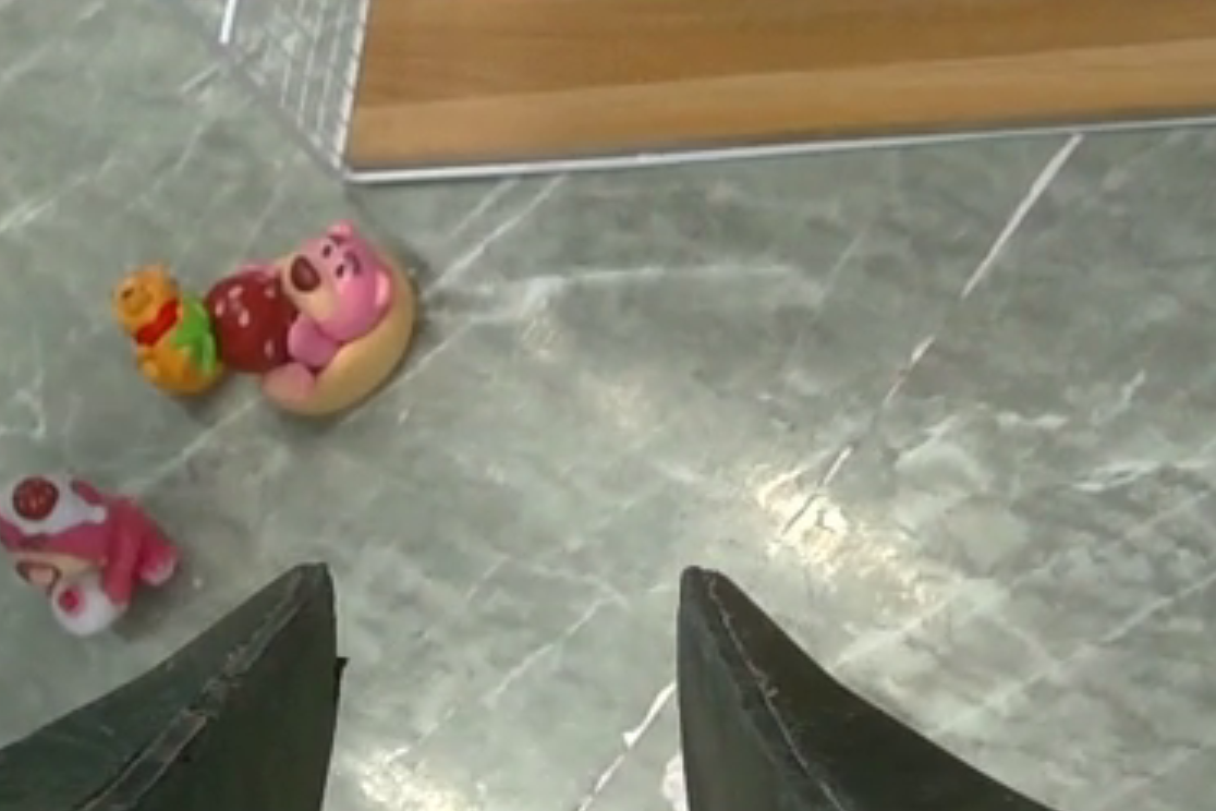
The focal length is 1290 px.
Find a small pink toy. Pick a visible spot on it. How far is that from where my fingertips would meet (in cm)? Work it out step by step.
Where the fingertips would meet: pixel (501, 601), depth ≈ 14.9 cm
Small pink toy: pixel (83, 544), depth ≈ 39.8 cm
Ahead = object depth - fingertip depth = 39.8 - 14.9 = 24.9 cm
Right of the fingertips ≈ -13.9 cm
Down from the fingertips ≈ 1.4 cm
Straight-line distance = √(ahead² + right² + down²) = √(24.9² + (-13.9)² + 1.4²) = 28.6 cm
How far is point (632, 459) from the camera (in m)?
0.392
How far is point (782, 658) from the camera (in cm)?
11.2
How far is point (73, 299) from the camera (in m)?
0.481
